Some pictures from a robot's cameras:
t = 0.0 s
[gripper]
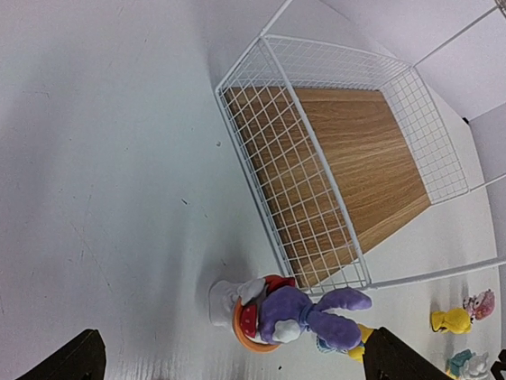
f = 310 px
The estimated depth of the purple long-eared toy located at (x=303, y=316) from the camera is 15.7 cm.
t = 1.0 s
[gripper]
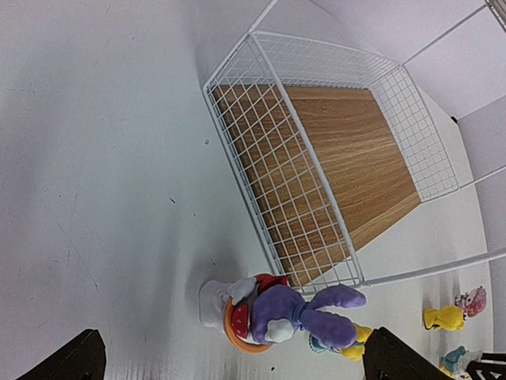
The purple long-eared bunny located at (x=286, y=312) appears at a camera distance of 15.5 cm.
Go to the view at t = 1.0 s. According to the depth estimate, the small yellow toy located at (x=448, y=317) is 33.2 cm from the camera.
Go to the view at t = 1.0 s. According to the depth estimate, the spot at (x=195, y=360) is 19.0 cm from the camera.
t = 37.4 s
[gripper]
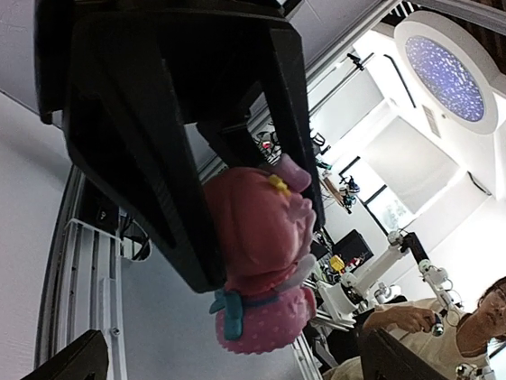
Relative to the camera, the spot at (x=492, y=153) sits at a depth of 321.3 cm.
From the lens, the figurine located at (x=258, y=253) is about 7.6 cm away.
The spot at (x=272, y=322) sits 8.6 cm from the camera.
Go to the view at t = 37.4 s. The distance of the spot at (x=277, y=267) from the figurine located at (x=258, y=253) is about 0.6 cm.
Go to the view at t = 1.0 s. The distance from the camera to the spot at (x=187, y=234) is 22.0 cm.
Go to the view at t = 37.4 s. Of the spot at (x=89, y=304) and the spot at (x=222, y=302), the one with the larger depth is the spot at (x=89, y=304).
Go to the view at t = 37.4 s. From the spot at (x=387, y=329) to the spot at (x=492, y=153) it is 380.7 cm.
